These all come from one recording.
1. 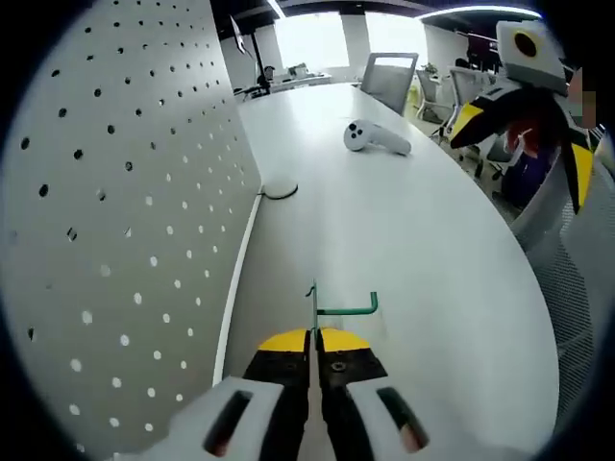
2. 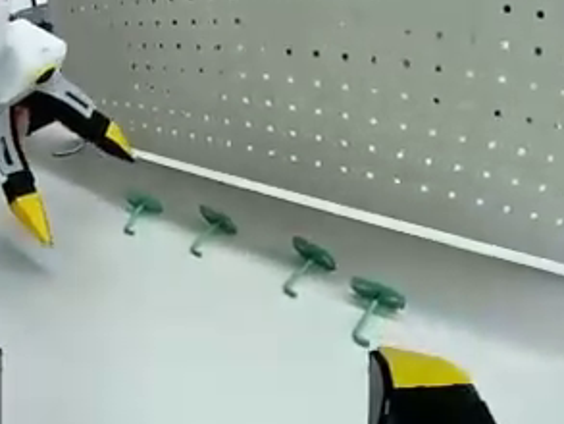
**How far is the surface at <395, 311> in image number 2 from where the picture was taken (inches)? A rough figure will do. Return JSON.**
{"estimate_in": 12}

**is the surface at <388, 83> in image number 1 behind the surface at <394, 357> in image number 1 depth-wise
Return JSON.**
{"estimate": true}

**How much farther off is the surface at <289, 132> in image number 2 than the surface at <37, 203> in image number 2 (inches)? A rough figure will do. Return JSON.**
{"estimate_in": 3}

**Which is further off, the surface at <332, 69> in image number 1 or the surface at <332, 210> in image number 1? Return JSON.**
{"estimate": "surface at <332, 69> in image number 1"}

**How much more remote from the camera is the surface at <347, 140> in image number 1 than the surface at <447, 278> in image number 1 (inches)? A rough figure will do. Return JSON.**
{"estimate_in": 8}

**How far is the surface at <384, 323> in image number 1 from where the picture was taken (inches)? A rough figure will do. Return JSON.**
{"estimate_in": 6}

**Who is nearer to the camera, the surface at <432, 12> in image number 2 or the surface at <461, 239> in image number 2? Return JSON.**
{"estimate": "surface at <432, 12> in image number 2"}

